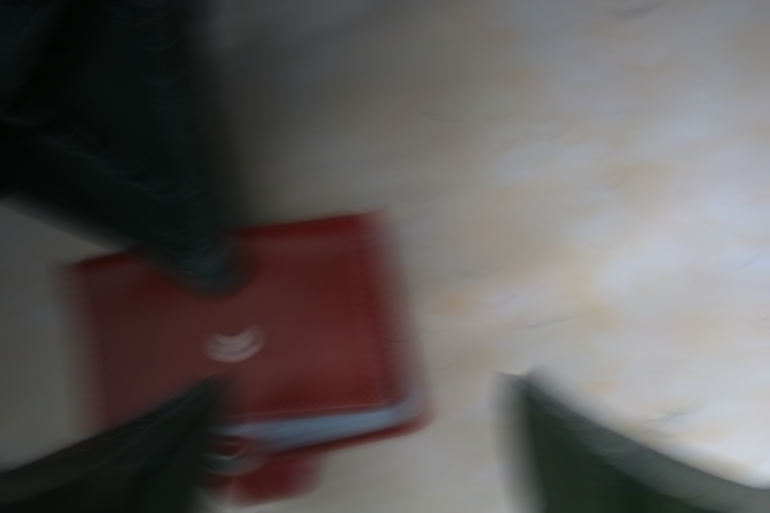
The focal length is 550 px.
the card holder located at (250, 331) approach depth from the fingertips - 32mm.
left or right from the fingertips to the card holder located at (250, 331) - Left.
